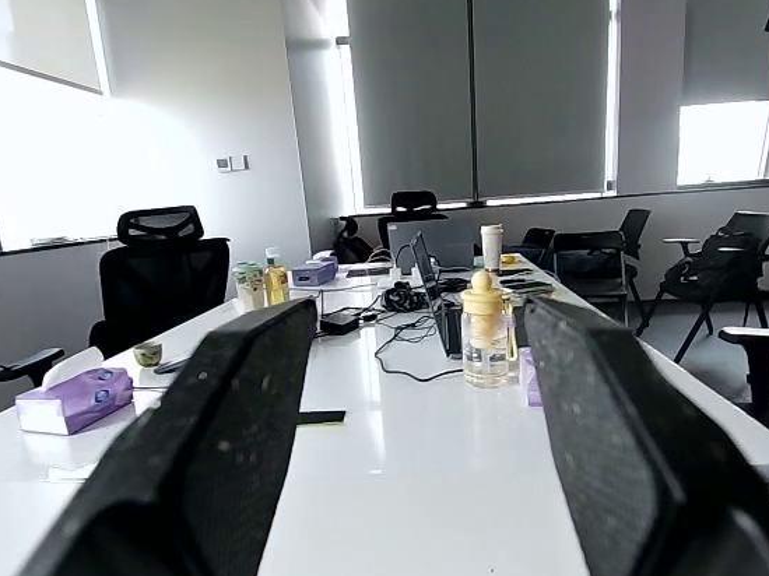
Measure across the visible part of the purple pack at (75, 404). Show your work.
True size ≈ 7.8 cm
Edge pixels: (67, 379), (83, 427)
Apparent size = √((83 − 67)² + (427 − 379)²) = 51 px
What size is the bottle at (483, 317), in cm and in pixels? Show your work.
True size ≈ 18.5 cm
Edge pixels: (481, 271), (486, 386)
Apparent size = √((486 − 481)² + (386 − 271)²) = 115 px
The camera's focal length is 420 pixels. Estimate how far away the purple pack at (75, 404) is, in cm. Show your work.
Depth = focal length × true size / apparent size = 420 × 7.8 / 51 = 64.2 cm
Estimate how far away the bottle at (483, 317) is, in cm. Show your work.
Depth = focal length × true size / apparent size = 420 × 18.5 / 115 = 67.6 cm
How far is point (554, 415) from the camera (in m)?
0.08
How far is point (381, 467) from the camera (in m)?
0.50
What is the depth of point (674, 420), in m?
0.06
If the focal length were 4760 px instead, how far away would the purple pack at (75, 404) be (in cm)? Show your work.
Depth = focal length × true size / apparent size = 4760 × 7.8 / 51 = 728.0 cm
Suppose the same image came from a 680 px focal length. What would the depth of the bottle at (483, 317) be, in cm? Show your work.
Depth = focal length × true size / apparent size = 680 × 18.5 / 115 = 109.4 cm
